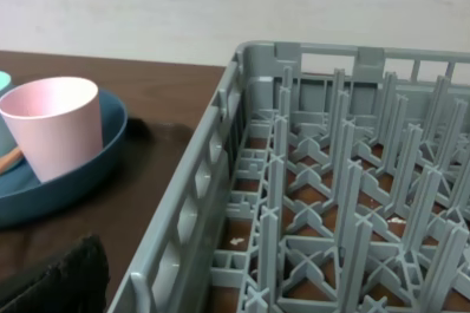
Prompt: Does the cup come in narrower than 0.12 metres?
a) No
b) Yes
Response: b

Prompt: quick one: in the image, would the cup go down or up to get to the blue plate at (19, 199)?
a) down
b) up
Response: a

